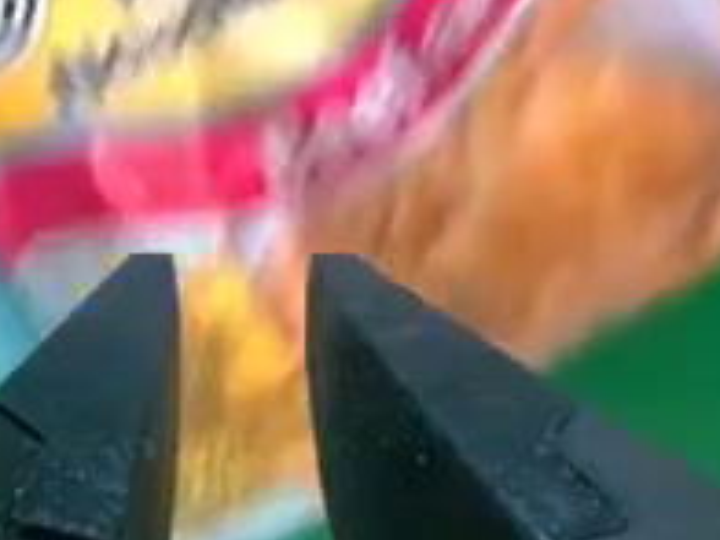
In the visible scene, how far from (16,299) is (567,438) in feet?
0.412

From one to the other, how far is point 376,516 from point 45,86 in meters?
0.107

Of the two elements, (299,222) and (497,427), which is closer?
(497,427)

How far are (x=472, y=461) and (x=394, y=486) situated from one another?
0.014m

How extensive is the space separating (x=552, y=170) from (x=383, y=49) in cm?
2.9

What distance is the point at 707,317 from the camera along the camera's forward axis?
208 millimetres

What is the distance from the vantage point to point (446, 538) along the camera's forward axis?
75mm

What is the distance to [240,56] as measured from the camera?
17.2 cm

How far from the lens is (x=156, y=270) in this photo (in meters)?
0.100

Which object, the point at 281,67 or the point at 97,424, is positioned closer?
the point at 97,424

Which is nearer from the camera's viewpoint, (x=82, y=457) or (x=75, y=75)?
(x=82, y=457)

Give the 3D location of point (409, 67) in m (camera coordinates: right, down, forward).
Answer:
(0.007, -0.029, 0.172)

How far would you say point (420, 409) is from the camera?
78 mm

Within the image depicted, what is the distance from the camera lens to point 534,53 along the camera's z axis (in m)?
0.170

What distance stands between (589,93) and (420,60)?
0.023 meters

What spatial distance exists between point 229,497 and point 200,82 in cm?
6.2

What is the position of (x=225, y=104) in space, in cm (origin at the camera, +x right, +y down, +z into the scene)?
(-2.0, -2.4, 17.3)

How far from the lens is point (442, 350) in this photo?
87 millimetres

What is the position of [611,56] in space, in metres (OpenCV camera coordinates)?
(0.034, -0.030, 0.170)

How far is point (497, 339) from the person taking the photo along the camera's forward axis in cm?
17.5

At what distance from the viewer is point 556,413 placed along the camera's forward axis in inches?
3.09
